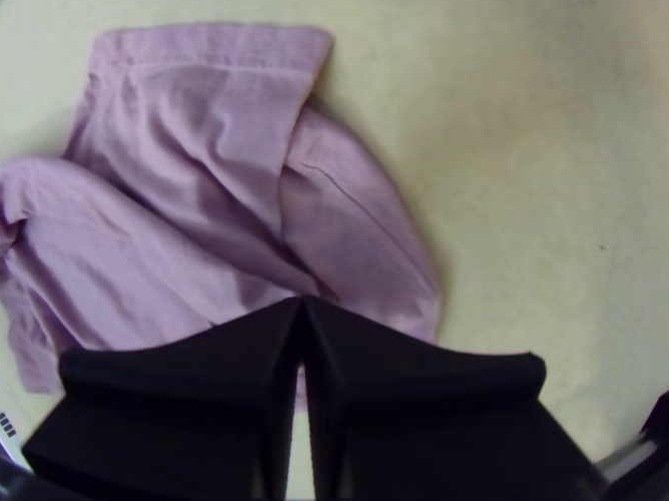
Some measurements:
Q: Distance of the spot at (110,15) relative to the spot at (324,58), in m? Round it. Reply in plain English.
A: The spot at (324,58) and the spot at (110,15) are 0.16 m apart.
Q: Which of these two is further from the camera: the spot at (88,331), the spot at (331,55)? Reply in plain English.
A: Checking the spot at (88,331) against the spot at (331,55), the farther from the camera turns out to be the spot at (88,331).
Q: Guess how far the spot at (324,58) is from the lens. (in m) Round it. Reply in plain English.
A: The spot at (324,58) sits 0.14 m from the camera.
Q: Report the point-to-point distance between the spot at (331,55) and the spot at (351,285). (in m) Round it. Reply in plain English.
A: Taking depth into account, the spot at (331,55) and the spot at (351,285) are 0.10 m apart.
Q: From where this photo was taken, how far away is the spot at (351,285), in m? Round it. Reply in plain English.
A: Looking through the camera, the spot at (351,285) is about 0.15 m away.
Q: How much distance lies between the spot at (88,331) and the spot at (124,13), point to point, in m? Round it. Reply in plain English.
A: Between the spot at (88,331) and the spot at (124,13), the distance is 0.22 m.
Q: From the camera, how far is the spot at (124,13), in m? Round it. Reply in plain English.
A: The spot at (124,13) sits 0.15 m from the camera.
